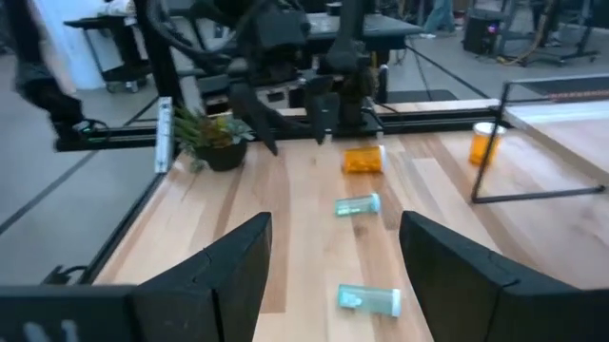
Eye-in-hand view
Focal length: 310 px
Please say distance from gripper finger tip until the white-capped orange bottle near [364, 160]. 16.8 in
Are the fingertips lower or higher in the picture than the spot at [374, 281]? higher
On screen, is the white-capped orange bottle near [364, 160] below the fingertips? no
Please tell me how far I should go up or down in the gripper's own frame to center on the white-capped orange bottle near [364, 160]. down: 4.3 in
